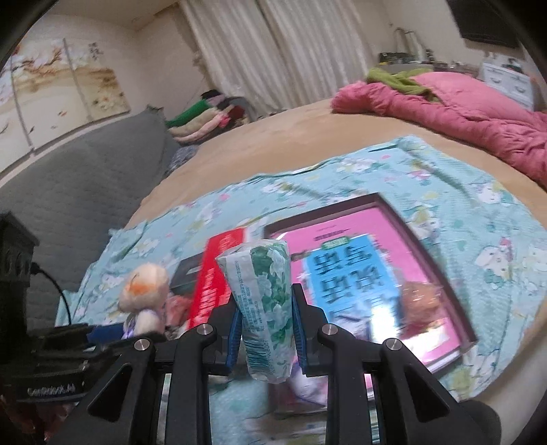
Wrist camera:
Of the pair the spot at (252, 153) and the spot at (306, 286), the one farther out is the spot at (252, 153).
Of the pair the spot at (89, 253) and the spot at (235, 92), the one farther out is the spot at (235, 92).
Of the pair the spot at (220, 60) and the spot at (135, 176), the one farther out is the spot at (220, 60).
